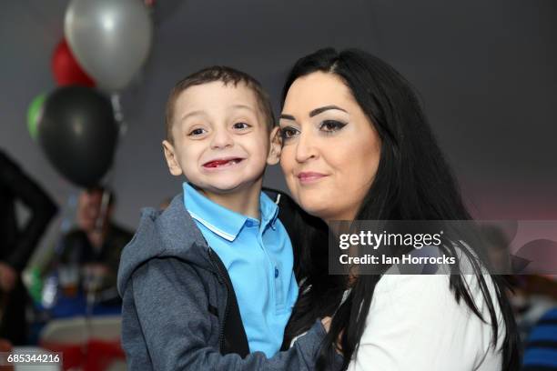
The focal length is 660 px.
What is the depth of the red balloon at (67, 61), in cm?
369.7
